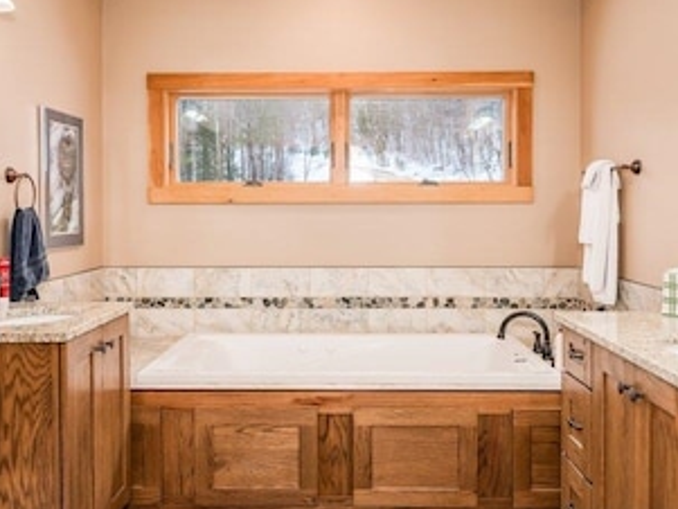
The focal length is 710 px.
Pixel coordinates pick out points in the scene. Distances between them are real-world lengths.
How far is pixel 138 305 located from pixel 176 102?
1.17 meters

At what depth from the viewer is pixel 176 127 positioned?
4001 millimetres

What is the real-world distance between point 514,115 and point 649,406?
2.36 meters

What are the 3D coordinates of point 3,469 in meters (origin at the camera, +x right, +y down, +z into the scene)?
(-1.06, 0.68, 2.25)

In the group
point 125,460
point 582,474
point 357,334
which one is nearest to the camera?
point 582,474

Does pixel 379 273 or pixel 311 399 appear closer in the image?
pixel 311 399

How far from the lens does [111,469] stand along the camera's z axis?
2.78 meters

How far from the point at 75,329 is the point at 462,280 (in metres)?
2.24

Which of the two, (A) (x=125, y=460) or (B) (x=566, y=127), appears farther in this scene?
(B) (x=566, y=127)

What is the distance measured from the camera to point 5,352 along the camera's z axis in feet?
7.33

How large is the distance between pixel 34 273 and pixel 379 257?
1.82m

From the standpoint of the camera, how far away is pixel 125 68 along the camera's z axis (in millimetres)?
3918

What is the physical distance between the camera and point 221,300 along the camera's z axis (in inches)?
156

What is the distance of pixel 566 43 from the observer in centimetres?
390

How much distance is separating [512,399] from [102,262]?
7.62 feet

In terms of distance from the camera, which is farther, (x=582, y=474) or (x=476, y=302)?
(x=476, y=302)

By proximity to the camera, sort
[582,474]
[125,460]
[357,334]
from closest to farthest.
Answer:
[582,474] < [125,460] < [357,334]

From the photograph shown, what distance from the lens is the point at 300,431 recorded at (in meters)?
3.04

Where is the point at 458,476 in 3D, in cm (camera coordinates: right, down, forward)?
(50, 93, 303)

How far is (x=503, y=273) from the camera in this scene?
156 inches

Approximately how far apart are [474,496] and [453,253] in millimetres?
1381

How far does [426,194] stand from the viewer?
155 inches

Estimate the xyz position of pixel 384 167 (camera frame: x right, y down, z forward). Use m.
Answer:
(0.25, -0.49, 3.99)
